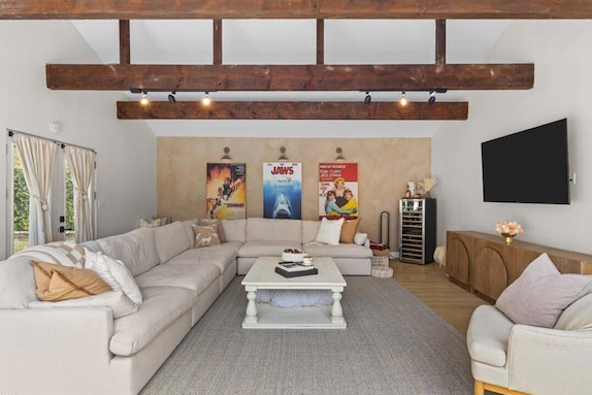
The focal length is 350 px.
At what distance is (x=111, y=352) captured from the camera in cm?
214

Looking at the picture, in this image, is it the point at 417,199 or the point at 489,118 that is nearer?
the point at 489,118

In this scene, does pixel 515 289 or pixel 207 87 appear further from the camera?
pixel 207 87

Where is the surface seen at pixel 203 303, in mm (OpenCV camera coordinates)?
(-958, 1104, 3602)

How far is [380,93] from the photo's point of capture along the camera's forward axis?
18.3 feet

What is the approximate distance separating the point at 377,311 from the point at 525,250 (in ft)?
5.35

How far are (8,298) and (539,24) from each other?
5.40m

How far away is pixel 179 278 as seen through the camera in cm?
338

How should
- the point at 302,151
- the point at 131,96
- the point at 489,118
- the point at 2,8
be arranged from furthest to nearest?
the point at 302,151 → the point at 131,96 → the point at 489,118 → the point at 2,8

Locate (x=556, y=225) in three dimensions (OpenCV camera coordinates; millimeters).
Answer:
(2782, 297, 3672)

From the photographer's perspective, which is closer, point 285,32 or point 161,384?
point 161,384

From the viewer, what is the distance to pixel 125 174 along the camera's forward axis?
5.90m

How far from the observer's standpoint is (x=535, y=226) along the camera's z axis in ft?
13.1

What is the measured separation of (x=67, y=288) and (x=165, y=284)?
3.45 ft

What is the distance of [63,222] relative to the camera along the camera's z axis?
4.44 meters

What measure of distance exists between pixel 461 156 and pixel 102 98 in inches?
227

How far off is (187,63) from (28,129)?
7.05ft

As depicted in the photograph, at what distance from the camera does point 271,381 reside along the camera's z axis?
237cm

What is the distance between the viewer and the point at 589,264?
281 cm

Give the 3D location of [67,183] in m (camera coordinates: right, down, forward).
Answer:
(-2.98, -0.19, 4.54)

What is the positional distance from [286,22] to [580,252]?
3.97 metres

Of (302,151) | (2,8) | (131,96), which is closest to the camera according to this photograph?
(2,8)

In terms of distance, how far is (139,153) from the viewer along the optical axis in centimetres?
640
